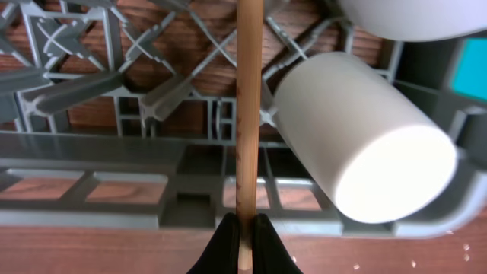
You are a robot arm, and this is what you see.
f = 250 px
Input: Teleop here, how wide is the small cup near [365, 144] so I can set the jaws? Round it.
Output: ~6 cm
Input: What's the physical length of the small cup near [365, 144]? Round it.
Output: ~10 cm
Input: Estimate depth: the small cup near [365, 144]. Round it.
Output: ~10 cm
